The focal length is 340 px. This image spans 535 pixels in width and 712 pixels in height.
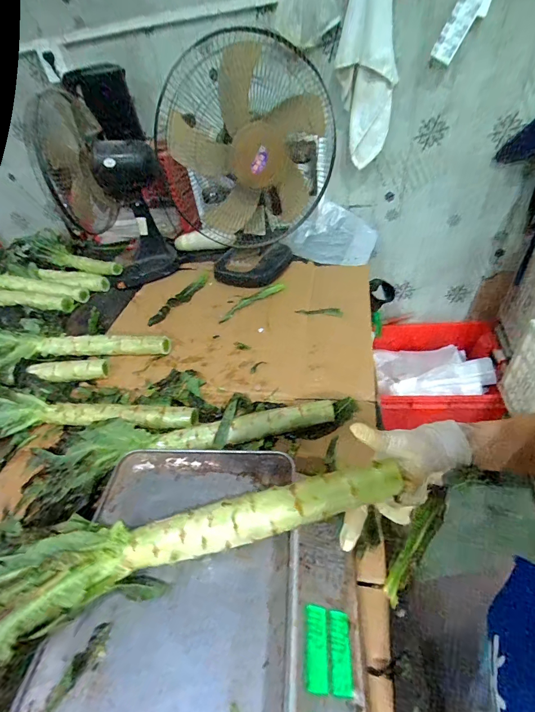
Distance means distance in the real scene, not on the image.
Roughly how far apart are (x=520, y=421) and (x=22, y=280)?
1.075 meters

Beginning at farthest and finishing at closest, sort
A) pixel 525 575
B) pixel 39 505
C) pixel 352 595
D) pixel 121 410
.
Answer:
pixel 121 410 > pixel 39 505 > pixel 352 595 > pixel 525 575

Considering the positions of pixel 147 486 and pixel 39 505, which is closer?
pixel 147 486

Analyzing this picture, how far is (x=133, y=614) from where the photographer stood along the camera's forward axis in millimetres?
344

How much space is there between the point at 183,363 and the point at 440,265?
3.189 ft

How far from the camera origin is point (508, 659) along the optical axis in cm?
24.9

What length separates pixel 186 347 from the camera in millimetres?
778

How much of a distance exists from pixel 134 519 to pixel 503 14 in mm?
837

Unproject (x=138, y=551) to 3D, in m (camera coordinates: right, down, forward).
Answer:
(-0.128, 0.195, 0.341)

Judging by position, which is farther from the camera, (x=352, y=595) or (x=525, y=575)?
(x=352, y=595)

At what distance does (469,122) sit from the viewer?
2.544ft

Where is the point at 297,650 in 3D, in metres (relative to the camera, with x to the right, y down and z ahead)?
(0.028, 0.282, 0.327)

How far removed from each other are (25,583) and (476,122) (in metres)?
1.112

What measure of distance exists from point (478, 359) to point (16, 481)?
139.1 cm

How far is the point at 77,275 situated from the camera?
92.5 cm

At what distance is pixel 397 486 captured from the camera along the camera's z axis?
365 millimetres

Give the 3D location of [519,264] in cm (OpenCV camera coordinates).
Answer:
(81.6, -29.8, 110.8)

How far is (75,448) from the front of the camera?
555 mm

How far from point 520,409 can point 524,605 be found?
3.288 feet

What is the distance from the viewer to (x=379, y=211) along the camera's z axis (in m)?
1.085

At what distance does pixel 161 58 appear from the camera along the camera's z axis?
789mm

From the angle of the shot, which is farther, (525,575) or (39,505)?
(39,505)

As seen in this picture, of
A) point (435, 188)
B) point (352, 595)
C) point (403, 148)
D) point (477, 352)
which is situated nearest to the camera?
point (352, 595)
